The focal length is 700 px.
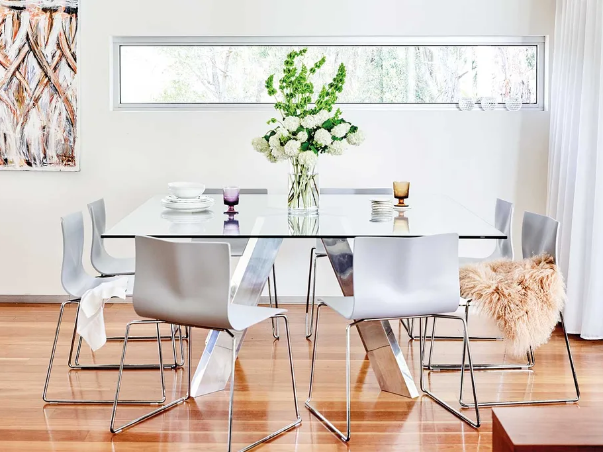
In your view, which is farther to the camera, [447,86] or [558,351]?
[447,86]

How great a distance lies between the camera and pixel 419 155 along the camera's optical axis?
4.69 m

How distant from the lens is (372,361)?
126 inches

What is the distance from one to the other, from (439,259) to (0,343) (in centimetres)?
254

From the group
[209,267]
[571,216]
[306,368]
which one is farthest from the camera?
[571,216]

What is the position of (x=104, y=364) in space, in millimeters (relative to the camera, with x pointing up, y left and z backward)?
(-703, 998, -3514)

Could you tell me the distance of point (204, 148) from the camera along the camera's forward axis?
4.69 metres

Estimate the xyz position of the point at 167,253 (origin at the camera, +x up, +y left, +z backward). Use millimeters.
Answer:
(-102, 493, -2560)

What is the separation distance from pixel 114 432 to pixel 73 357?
1016mm

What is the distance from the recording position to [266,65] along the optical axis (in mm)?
4698

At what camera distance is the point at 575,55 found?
13.6 ft

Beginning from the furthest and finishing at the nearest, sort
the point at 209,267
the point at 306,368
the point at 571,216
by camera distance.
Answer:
the point at 571,216 > the point at 306,368 > the point at 209,267

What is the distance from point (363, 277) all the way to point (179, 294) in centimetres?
69

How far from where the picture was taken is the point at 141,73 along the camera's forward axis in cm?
472

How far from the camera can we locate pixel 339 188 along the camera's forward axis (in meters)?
4.60

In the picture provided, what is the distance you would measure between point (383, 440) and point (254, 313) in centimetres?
70

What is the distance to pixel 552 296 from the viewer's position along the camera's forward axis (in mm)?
2984

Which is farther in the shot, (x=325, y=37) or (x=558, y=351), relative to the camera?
(x=325, y=37)

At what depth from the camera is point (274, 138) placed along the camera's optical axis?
3.27 metres

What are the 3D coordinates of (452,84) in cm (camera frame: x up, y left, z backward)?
(96, -102, -470)

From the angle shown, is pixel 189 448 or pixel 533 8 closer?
pixel 189 448

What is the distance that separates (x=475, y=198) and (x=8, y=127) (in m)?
3.17

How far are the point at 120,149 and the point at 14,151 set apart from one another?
702 millimetres
